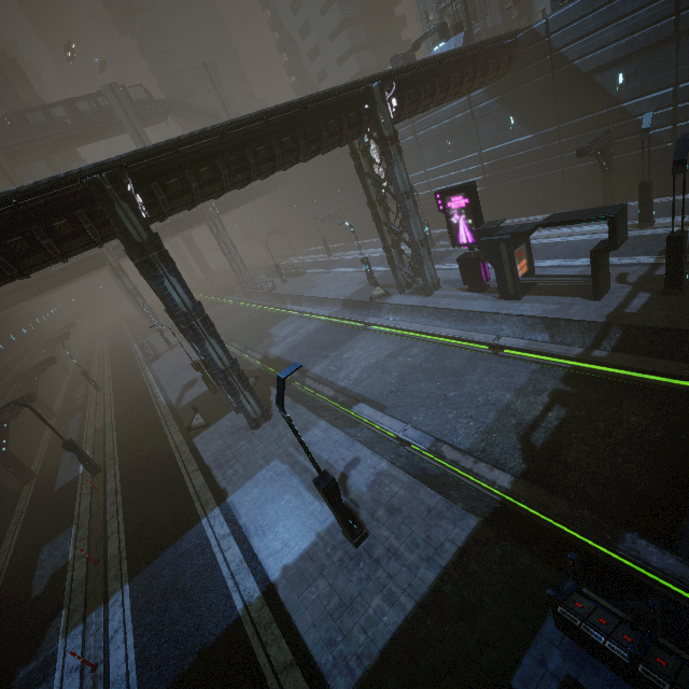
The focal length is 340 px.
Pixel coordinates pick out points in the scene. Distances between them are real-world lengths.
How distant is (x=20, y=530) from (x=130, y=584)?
1082cm

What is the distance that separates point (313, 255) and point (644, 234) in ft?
129

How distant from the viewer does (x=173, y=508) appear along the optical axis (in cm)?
1433

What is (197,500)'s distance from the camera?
1421cm

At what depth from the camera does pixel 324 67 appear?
53.3m

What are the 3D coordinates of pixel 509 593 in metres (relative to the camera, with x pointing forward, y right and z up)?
(7.53, 3.61, -5.45)

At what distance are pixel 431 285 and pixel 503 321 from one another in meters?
6.10

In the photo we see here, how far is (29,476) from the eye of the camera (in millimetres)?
22047

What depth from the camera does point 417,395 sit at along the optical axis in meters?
16.2

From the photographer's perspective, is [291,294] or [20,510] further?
[291,294]

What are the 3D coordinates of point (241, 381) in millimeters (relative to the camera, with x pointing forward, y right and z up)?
(16172, -4826, -1744)

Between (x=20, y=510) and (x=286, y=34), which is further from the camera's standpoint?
(x=286, y=34)

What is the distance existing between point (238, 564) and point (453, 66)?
1038 inches

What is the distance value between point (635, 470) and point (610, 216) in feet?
30.5

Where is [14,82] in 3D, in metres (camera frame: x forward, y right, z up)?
(61.00, -58.43, 46.42)

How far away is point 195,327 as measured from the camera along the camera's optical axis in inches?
576

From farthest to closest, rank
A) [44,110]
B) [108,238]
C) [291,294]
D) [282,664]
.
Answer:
[44,110], [291,294], [108,238], [282,664]

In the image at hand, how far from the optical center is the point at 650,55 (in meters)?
18.9

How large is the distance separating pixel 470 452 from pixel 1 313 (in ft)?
171

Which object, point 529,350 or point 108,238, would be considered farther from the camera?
point 529,350

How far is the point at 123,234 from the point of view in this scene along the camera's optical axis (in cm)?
1274

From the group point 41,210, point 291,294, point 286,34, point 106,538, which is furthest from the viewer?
point 286,34

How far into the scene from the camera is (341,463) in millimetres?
12812
